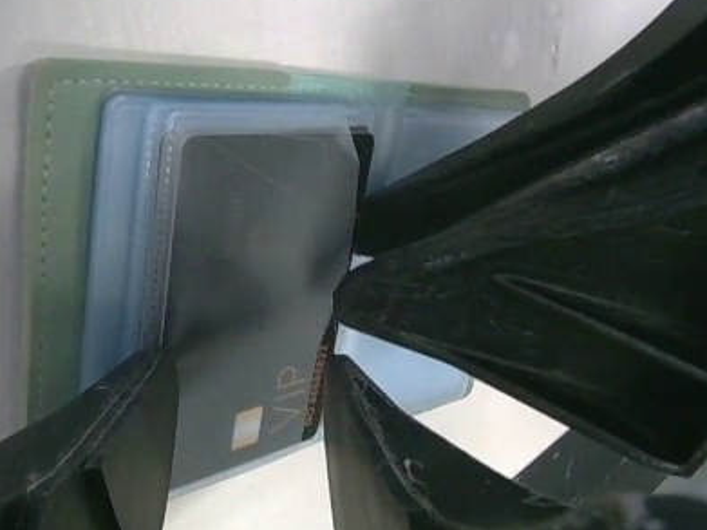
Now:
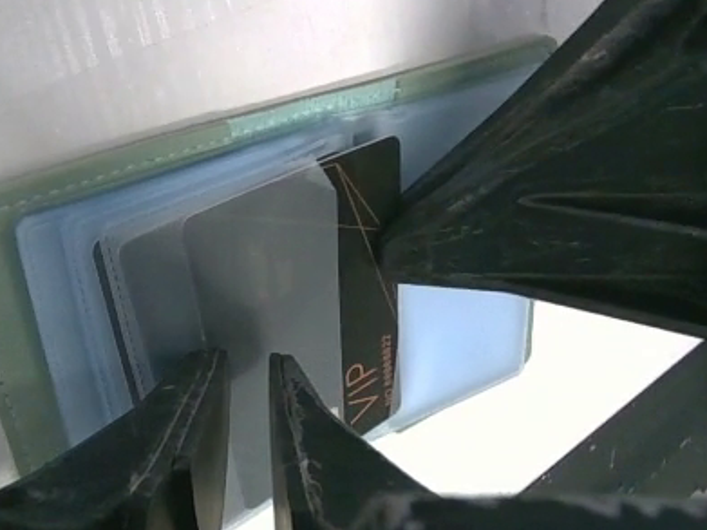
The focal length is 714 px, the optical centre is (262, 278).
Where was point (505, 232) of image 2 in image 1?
moved
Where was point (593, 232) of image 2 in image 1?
moved
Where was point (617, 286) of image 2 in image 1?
moved
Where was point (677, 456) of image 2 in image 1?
[616, 474]
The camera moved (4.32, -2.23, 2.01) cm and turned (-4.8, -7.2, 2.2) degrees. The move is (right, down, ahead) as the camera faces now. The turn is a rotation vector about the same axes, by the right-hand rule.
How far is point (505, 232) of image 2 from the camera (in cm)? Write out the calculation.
Same point in image 1: it moved, so can't triangulate
Depth by eye ≈ 15.4 cm
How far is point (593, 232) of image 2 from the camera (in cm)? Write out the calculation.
Same point in image 1: it moved, so can't triangulate
Depth by eye ≈ 14.7 cm
